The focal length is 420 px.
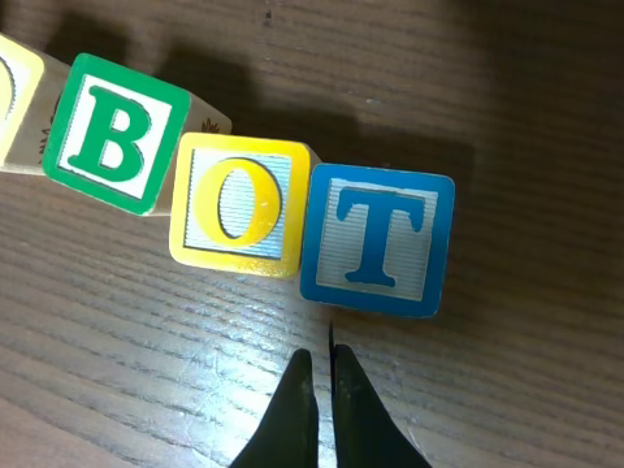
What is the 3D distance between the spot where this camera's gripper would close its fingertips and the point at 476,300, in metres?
0.053

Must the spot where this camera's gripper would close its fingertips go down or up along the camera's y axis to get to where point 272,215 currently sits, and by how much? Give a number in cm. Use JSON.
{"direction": "up", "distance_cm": 3.9}

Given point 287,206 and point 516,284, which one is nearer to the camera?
point 287,206

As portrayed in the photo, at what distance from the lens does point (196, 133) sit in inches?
3.66

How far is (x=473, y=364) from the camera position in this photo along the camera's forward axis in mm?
117

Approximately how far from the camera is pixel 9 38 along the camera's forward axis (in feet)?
0.327

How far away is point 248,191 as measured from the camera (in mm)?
93

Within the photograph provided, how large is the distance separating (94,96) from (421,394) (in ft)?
0.374

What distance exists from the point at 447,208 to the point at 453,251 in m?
0.033

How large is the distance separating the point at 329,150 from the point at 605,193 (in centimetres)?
7.4

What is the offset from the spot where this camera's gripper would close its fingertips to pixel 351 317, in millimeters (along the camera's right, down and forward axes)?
(11, -10, 26)

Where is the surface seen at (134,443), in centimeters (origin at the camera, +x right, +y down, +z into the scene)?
(-5.6, 6.6, 13.2)

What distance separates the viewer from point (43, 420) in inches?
5.34

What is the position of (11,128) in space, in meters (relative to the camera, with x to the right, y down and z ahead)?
(-0.071, -0.025, 0.099)

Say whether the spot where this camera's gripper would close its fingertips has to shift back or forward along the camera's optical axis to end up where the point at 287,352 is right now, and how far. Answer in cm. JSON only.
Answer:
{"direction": "forward", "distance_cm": 2.9}

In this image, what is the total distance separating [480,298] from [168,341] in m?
0.092

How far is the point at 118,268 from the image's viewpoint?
0.425ft

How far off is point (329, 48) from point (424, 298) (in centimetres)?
7.4

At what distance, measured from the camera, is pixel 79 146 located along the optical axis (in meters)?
0.097

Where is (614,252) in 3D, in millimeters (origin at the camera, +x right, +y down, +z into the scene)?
(80, 5, 111)

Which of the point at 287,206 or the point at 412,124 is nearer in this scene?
the point at 287,206

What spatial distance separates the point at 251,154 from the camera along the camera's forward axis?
0.092 m

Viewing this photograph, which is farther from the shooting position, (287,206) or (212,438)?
(212,438)

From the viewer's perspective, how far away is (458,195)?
115 mm
